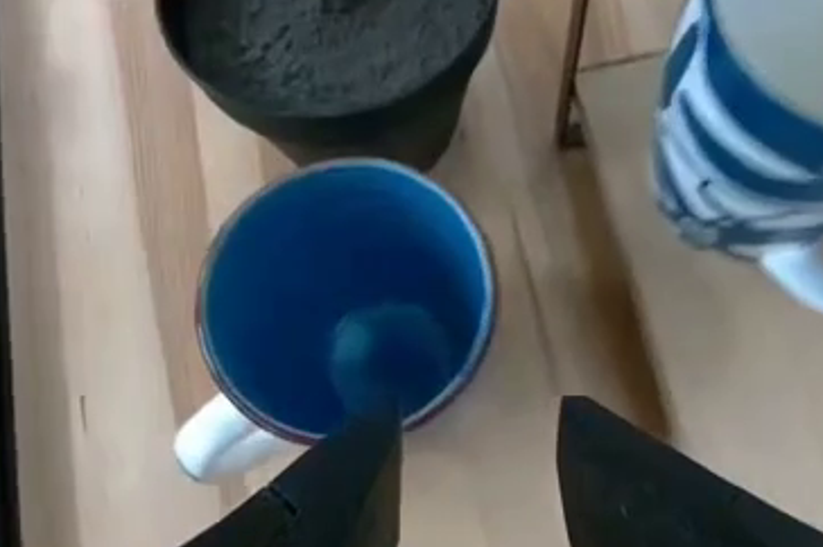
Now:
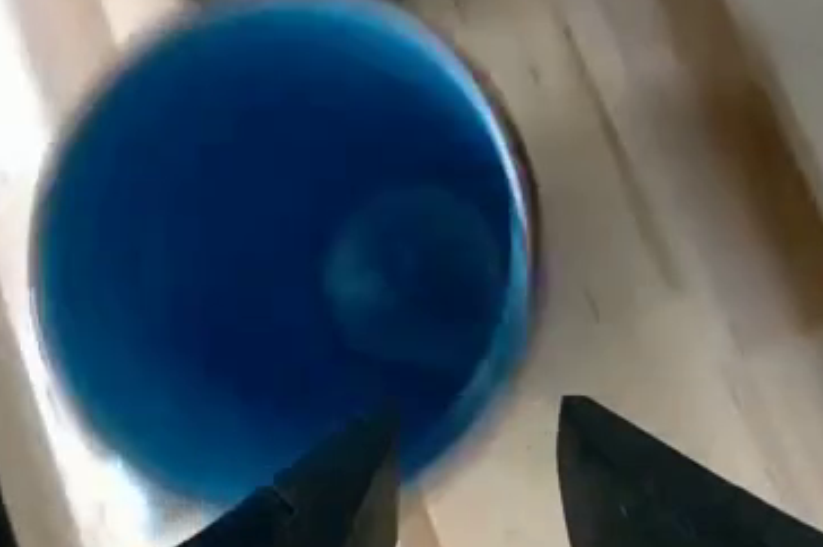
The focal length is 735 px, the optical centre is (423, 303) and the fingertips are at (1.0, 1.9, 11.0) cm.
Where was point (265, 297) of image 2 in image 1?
[299, 348]
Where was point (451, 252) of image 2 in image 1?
[418, 345]
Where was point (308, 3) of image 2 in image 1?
[404, 182]
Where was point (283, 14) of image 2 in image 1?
[385, 179]
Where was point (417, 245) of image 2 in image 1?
[396, 337]
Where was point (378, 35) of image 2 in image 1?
[433, 202]
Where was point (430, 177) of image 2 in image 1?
[417, 295]
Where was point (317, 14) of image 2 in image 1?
[404, 183]
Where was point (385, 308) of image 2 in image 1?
[363, 370]
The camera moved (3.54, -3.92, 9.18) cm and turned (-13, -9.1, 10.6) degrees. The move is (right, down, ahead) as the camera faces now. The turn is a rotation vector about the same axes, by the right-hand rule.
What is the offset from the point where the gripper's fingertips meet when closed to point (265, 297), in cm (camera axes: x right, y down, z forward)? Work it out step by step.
Same point in image 1: (299, 348)
Lens distortion: small
Corrected for the turn = (299, 348) rotated by (13, 9.1, -10.6) degrees = (411, 192)
Parallax in x = 411 − 265 = 146 px
Pixels from centre = 411 − 423 = -12 px
Depth = (focal length × move right − pixels from centre × move ahead) / parallax = (735 × 3.54 − (-12) × 9.18) / 146 = (2601.9 − (-110.16)) / 146 = 2712.06 / 146 = 18.6 cm
Right of the camera = (x − centre x) × depth / focal length = (265 − 423) × 18.6 / 735 = -4.0 cm
Down from the camera = (y − centre y) × depth / focal length = (297 − 303) × 18.6 / 735 = -0.2 cm
Offset = (right, down, depth) − fingertips = (-4.0, -0.2, 18.6) − (1.0, 1.9, 11.0) = (-5.0, -2.1, 7.6) cm
Would the fingertips close on that exact spot? no
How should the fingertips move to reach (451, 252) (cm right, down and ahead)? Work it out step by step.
Same point in image 1: (418, 345)
Lens distortion: small
Corrected for the turn = (418, 345) rotated by (13, 9.1, -10.6) degrees = (528, 166)
Parallax in y = 166 − 252 = -86 px
Pixels from centre = 166 − 303 = -137 px
Depth = (focal length × move down − pixels from centre × move ahead) / parallax = (735 × (-3.92) − (-137) × 9.18) / (-86) = (-2881.2 − (-1257.66)) / (-86) = -1623.54 / (-86) = 18.9 cm
Right of the camera = (x − centre x) × depth / focal length = (451 − 423) × 18.9 / 735 = 0.7 cm
Down from the camera = (y − centre y) × depth / focal length = (252 − 303) × 18.9 / 735 = -1.3 cm
Offset = (right, down, depth) − fingertips = (0.7, -1.3, 18.9) − (1.0, 1.9, 11.0) = (-0.3, -3.2, 7.9) cm
Would the fingertips close on that exact spot? no
